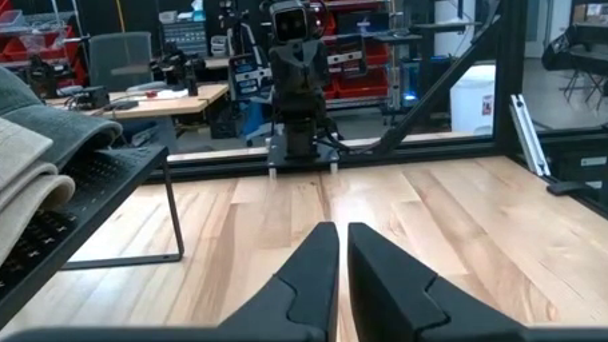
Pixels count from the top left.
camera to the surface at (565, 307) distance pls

about 371 mm

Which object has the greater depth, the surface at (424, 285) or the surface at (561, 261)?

the surface at (561, 261)

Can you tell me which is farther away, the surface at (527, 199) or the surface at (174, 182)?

the surface at (174, 182)

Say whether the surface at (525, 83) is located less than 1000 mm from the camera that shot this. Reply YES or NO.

YES

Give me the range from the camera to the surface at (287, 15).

about 573 mm

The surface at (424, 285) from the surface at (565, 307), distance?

about 378 mm

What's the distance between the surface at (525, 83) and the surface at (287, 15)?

about 434 mm

